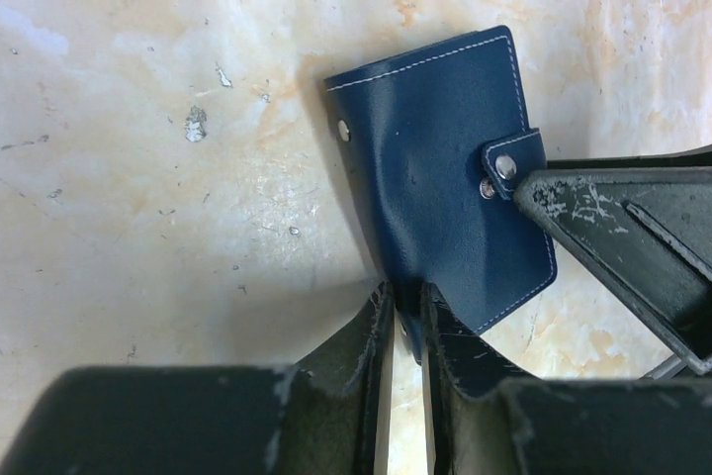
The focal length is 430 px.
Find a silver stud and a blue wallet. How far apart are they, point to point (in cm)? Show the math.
Silver stud: at (505, 165), depth ≈ 15.2 cm
Blue wallet: at (441, 143), depth ≈ 14.1 cm
Gap in the image plane ≈ 2.4 cm
Depth gap = 15.2 − 14.1 = 1.1 cm
Total distance = √(gap in the image plane² + depth gap²) = √(2.4² + 1.1²) = 2.6 cm
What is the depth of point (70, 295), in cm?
9.9
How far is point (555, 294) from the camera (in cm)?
22.1
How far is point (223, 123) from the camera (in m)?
0.116
